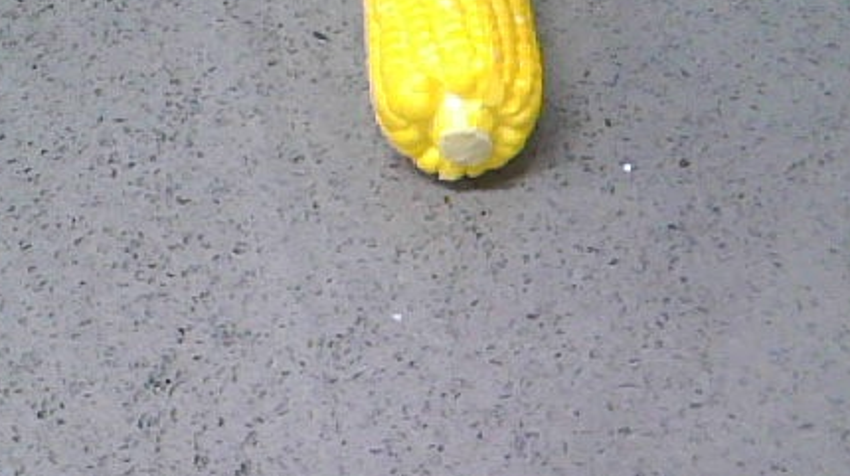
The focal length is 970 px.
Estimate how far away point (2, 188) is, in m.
0.297
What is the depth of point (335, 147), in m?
0.304
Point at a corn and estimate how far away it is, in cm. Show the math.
Location: (449, 26)
Edges: (365, 29), (533, 19)
Size in pixels = √((533 − 365)² + (29 − 19)²) = 168 px
True size ≈ 4.8 cm
Distance from the camera = focal length × true size ÷ size in pixels = 970 × 4.8 ÷ 168 = 27.7 cm
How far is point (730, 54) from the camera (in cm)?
32.2
